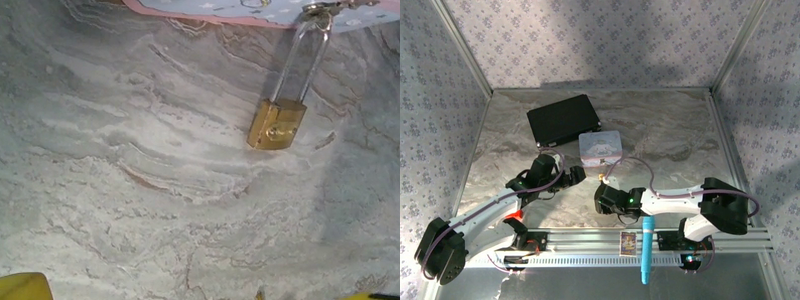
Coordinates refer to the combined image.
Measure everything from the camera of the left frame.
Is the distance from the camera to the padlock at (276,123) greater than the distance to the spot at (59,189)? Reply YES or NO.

YES.

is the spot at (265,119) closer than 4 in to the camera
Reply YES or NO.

NO.

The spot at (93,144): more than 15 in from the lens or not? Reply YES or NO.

NO.

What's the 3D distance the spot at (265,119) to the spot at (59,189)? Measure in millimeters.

101 mm.

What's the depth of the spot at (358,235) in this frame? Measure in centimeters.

28.7 cm.

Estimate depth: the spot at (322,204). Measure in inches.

10.2 in.

